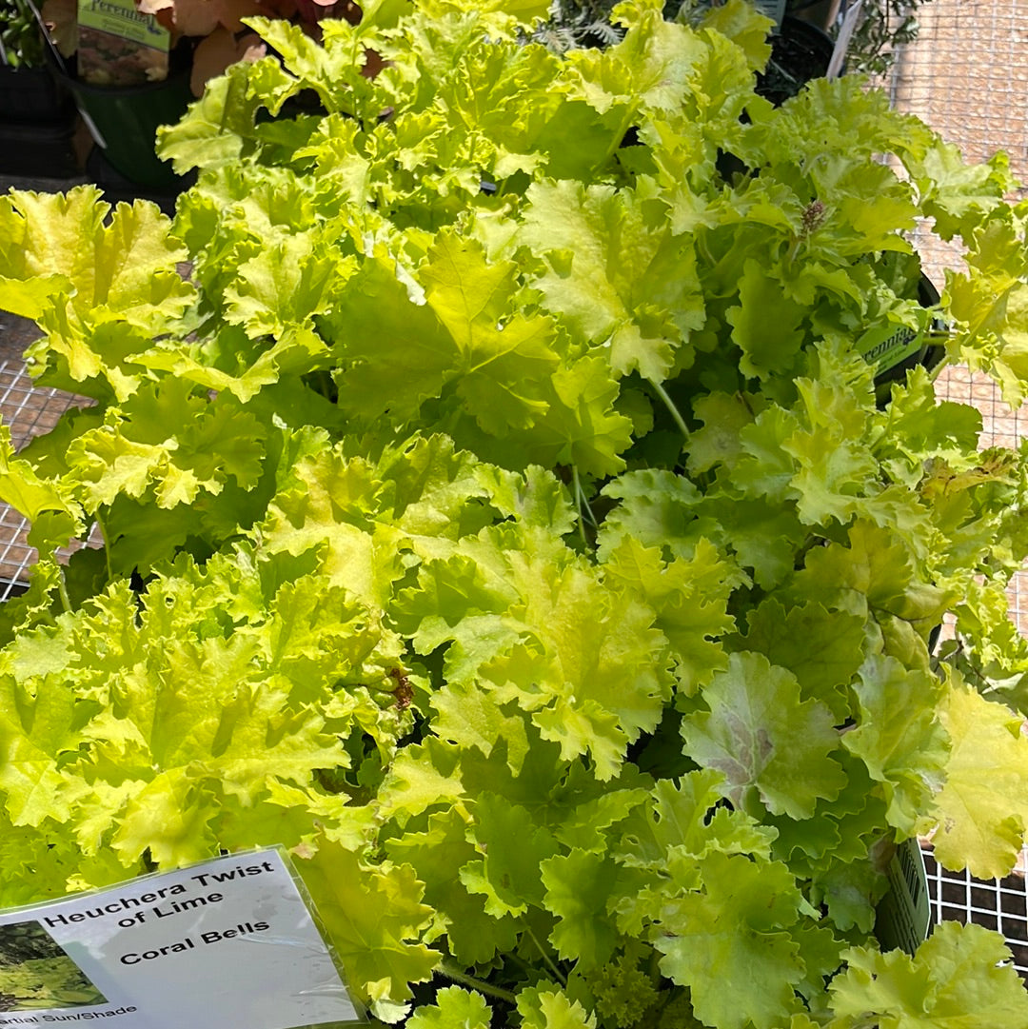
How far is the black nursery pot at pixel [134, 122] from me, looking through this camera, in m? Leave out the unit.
1.732
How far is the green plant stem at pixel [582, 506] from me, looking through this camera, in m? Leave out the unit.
1.041
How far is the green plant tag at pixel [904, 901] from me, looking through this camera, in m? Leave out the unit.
0.946
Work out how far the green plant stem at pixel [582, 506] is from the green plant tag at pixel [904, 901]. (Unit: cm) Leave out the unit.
29.5
